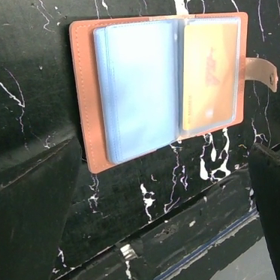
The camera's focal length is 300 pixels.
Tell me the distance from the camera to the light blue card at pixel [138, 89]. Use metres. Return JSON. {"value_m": 0.210}
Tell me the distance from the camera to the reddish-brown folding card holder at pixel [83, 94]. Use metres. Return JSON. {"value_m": 0.194}
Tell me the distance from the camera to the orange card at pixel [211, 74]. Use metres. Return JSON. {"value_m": 0.246}
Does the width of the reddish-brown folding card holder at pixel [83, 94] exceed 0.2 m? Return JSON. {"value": false}
